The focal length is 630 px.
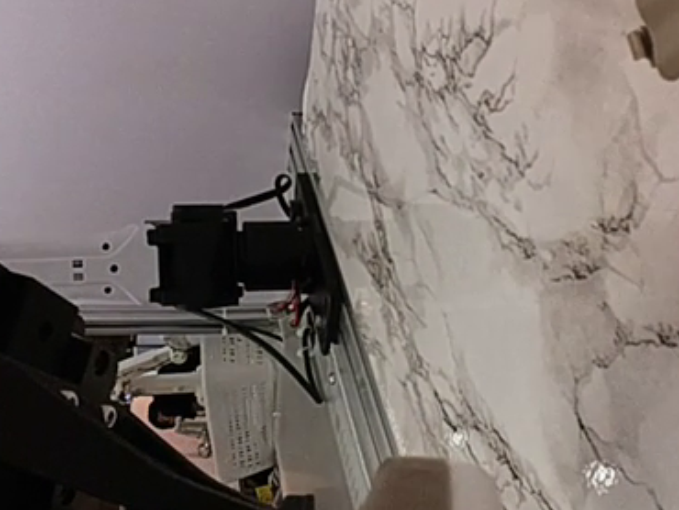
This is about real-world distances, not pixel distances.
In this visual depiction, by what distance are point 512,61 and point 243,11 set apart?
487mm

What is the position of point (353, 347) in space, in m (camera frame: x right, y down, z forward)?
(0.010, 0.066, 0.446)

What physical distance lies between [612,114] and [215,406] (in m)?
0.871

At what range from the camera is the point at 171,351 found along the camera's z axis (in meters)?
1.385

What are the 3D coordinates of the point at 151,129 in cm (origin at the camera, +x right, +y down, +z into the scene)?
(-21.5, -14.0, 68.9)

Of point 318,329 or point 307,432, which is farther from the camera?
point 307,432

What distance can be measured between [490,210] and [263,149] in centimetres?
53.3

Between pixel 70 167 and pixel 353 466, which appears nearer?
pixel 353 466

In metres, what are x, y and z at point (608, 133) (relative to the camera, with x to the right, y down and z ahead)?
(0.071, -0.031, 0.154)

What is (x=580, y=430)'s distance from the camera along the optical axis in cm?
17.0

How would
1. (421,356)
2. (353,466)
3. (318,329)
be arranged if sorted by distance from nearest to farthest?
(421,356) < (353,466) < (318,329)

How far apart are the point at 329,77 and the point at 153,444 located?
0.403 metres

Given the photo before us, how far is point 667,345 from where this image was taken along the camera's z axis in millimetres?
133

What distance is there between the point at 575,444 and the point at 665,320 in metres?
0.057

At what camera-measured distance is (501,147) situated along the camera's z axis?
8.45 inches

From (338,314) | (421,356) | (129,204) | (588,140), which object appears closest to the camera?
(588,140)

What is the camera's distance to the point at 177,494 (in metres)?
0.121

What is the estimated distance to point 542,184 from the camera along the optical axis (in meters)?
0.190

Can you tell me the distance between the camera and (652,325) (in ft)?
0.456

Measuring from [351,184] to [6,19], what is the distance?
43.6cm

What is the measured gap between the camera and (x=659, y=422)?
0.446ft

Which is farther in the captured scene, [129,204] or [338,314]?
[129,204]

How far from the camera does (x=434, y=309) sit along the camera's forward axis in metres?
0.287
